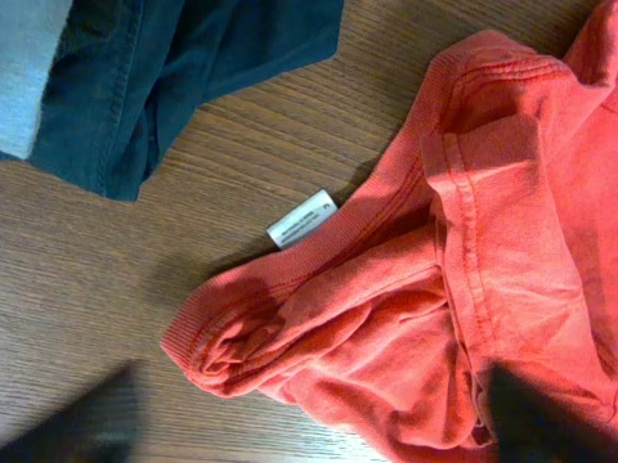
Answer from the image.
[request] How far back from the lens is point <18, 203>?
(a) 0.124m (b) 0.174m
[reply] b
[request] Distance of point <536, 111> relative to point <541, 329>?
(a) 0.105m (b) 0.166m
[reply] a
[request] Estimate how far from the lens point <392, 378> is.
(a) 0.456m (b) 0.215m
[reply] b
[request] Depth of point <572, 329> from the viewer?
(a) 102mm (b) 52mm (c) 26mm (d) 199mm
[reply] d
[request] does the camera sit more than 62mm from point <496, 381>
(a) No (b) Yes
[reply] b
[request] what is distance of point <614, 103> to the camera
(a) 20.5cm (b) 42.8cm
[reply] a
